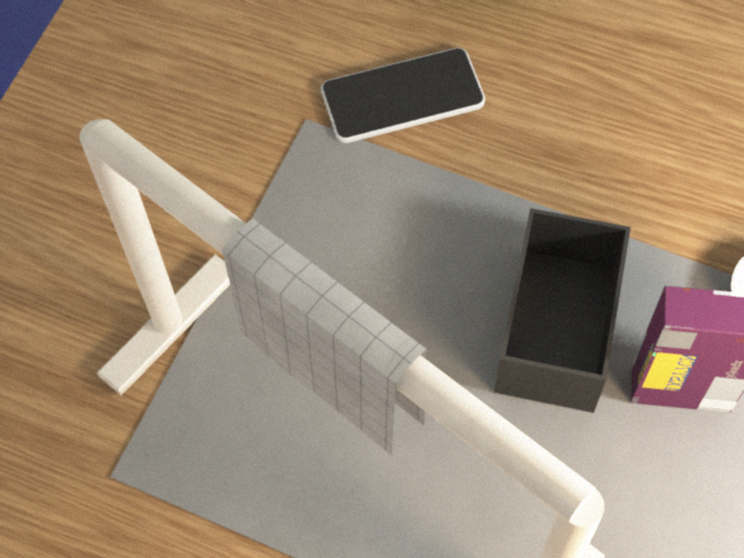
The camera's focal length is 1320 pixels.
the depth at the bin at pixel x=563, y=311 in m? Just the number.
1.24
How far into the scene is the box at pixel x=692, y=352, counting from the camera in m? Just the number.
1.09
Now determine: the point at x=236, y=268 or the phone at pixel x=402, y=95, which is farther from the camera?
phone at pixel x=402, y=95
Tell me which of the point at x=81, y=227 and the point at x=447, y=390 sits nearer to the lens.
point at x=447, y=390
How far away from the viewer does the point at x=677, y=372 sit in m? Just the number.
1.13
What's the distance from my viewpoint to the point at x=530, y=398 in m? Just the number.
1.20
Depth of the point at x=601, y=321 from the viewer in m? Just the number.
1.24
